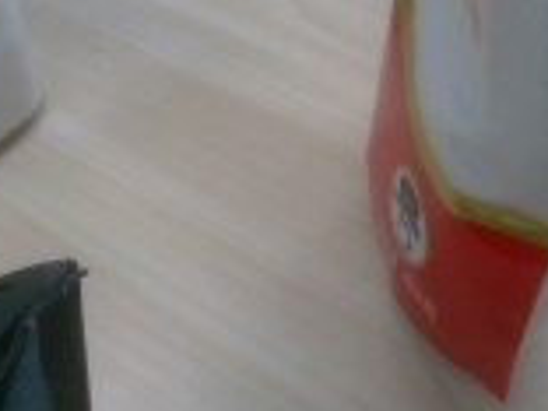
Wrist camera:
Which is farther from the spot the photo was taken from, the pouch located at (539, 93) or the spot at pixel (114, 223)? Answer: the spot at pixel (114, 223)
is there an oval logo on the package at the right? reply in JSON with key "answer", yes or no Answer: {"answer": "yes"}
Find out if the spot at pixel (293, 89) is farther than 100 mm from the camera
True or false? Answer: true
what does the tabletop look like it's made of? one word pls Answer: Wood
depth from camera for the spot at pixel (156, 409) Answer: about 181 mm
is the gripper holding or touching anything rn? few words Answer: Nothing visible
